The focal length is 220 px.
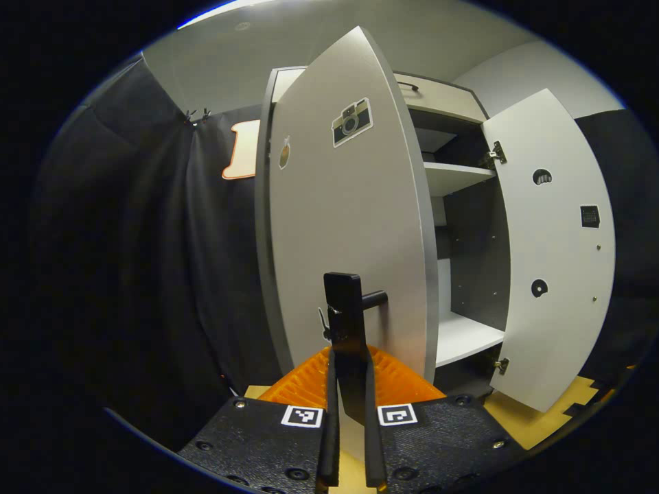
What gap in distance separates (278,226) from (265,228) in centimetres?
3.4

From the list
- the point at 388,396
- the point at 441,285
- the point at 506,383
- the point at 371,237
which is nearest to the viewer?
the point at 388,396

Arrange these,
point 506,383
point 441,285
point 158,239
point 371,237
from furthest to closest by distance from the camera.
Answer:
point 441,285 → point 158,239 → point 506,383 → point 371,237

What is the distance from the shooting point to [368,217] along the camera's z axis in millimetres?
148

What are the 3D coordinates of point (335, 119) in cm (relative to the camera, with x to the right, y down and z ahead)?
(0.3, -13.5, 17.3)

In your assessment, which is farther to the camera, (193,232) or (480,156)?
(193,232)

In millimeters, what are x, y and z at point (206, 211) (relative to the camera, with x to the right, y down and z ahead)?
(-434, -141, 681)

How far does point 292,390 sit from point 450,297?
717mm

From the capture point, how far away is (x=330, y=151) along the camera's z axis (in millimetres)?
179

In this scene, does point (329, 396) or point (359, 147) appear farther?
point (359, 147)

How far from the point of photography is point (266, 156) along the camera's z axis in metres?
0.309

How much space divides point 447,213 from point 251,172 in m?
0.660

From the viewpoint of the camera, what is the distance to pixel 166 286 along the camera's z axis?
53.3 centimetres

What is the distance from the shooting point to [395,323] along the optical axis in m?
0.130

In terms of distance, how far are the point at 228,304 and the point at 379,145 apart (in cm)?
75.4

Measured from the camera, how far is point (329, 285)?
4.49 inches

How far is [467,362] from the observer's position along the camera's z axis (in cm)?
51.3

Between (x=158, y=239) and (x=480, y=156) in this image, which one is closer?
(x=480, y=156)

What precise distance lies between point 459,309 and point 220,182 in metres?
0.953

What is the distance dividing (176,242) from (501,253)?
3.104ft

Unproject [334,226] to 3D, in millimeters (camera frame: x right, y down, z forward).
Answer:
(4, -19, 179)

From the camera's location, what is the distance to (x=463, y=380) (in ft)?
1.440

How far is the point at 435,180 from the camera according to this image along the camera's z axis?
17.37 inches
